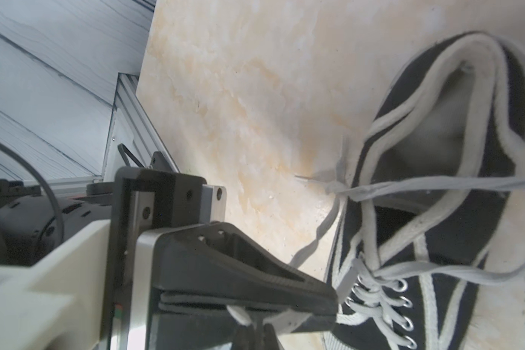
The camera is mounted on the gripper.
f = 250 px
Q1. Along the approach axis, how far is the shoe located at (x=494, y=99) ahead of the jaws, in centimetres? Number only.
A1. 5.2

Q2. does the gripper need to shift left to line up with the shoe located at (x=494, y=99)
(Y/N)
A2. N.

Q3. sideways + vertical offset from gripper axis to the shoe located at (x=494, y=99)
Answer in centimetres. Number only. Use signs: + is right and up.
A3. (10.3, 7.0)

